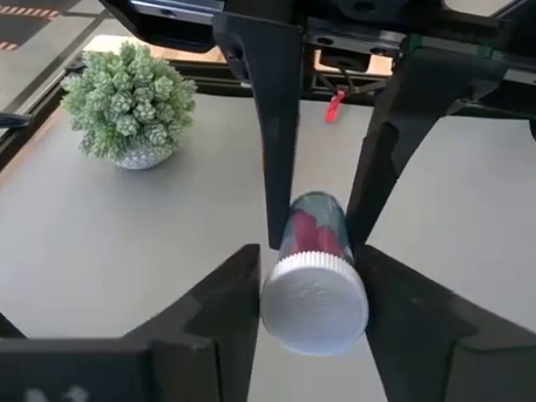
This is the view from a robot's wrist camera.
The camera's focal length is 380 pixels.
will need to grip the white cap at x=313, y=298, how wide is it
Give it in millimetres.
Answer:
25 millimetres
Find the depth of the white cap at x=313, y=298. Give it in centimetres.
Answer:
8.8 centimetres
